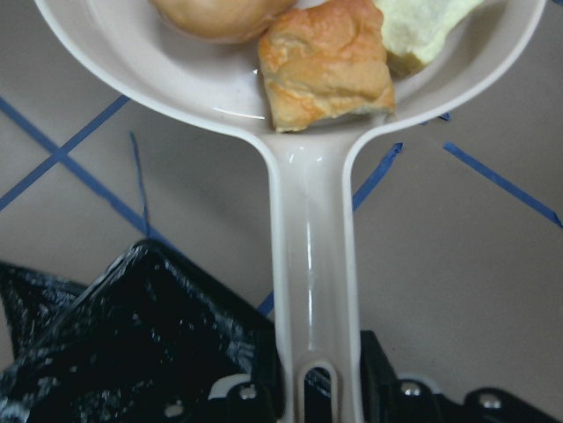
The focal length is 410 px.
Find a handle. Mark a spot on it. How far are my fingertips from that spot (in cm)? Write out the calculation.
Where the fingertips would meet: pixel (315, 359), depth ≈ 16.0 cm
Handle: pixel (315, 293), depth ≈ 14.8 cm
Forward = object depth - fingertip depth = 14.8 - 16.0 = -1.2 cm
Right of the fingertips ≈ -0.1 cm
Down from the fingertips ≈ -2.9 cm
Total distance = sqrt(forward^2 + right^2 + down^2) = sqrt((-1.2)^2 + (-0.1)^2 + (-2.9)^2) = 3.1 cm
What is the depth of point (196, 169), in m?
0.372
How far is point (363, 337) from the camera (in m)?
0.152
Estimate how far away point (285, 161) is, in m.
0.154
